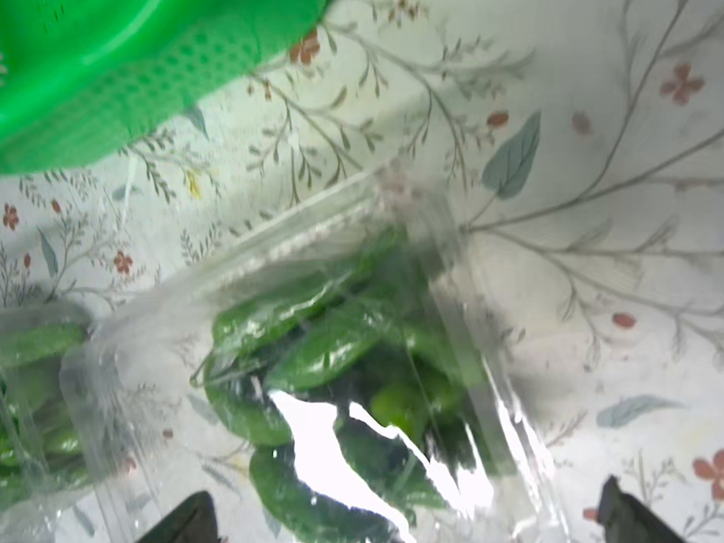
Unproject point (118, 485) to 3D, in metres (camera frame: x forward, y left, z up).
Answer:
(0.302, 0.160, -0.135)

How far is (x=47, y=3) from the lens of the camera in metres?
0.268

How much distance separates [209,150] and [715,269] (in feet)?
0.760

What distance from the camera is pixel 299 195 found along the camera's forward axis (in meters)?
0.208

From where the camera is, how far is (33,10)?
0.897 ft

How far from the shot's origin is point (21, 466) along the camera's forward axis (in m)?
0.268

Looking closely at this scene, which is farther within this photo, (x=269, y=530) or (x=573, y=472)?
(x=269, y=530)

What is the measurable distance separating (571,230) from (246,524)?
235 millimetres

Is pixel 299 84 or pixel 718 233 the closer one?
pixel 718 233

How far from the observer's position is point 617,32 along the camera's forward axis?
0.454 ft

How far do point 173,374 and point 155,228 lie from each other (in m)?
0.081

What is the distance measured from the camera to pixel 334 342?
5.95 inches

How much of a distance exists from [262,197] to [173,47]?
0.075m

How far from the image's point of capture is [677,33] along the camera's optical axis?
130 millimetres

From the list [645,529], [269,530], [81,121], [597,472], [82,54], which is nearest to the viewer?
[645,529]

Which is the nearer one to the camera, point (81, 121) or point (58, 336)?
point (81, 121)

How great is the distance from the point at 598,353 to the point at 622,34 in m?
0.110

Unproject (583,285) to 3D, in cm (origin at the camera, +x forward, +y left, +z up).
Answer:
(15.3, -8.7, -0.5)

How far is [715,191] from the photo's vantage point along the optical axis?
0.130 meters

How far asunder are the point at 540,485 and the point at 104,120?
0.238 metres

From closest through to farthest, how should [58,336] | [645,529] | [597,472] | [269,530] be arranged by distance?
[645,529] → [597,472] → [269,530] → [58,336]

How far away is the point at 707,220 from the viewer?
0.132 m

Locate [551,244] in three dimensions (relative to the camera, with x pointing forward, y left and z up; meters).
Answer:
(0.157, -0.076, 0.010)
